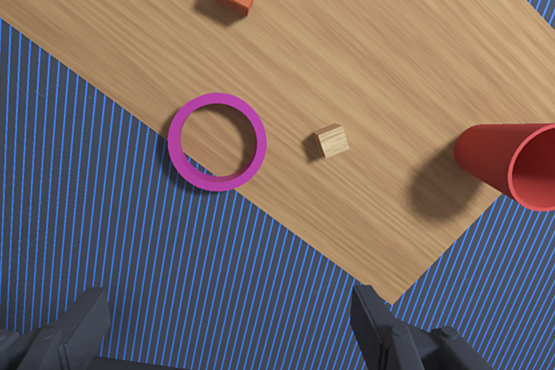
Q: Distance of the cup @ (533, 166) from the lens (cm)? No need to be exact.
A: 34
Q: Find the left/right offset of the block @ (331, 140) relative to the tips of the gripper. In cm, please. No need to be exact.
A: 9 to the right
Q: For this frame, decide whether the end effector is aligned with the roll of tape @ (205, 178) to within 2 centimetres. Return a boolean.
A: False
